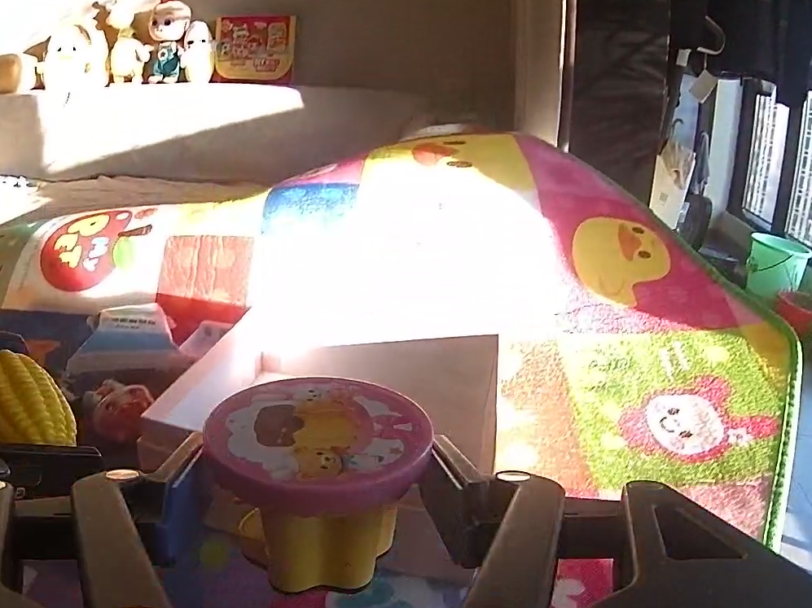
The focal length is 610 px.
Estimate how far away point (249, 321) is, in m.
0.460
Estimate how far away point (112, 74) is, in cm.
179.9
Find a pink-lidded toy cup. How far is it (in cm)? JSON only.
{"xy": [327, 457], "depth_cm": 11.1}
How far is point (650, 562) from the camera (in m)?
0.063
